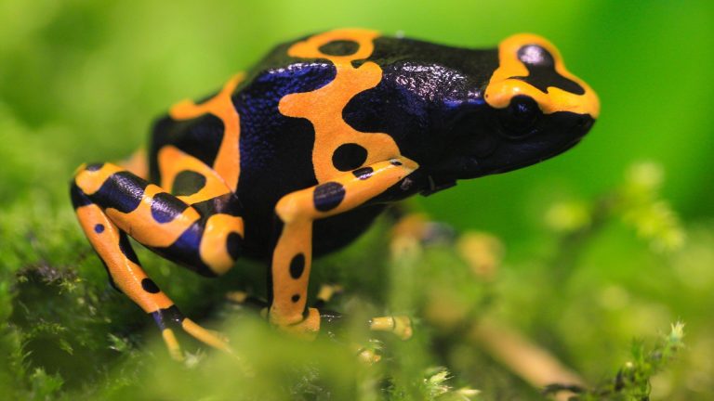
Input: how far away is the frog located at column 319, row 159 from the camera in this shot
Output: roughly 7.0 cm
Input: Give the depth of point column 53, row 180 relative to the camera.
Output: roughly 9.4 cm
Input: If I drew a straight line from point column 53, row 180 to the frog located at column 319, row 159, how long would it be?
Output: roughly 3.7 cm
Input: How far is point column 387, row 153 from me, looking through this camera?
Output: roughly 7.0 cm
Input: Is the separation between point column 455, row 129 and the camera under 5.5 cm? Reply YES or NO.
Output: NO
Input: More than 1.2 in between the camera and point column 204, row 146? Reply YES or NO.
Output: YES
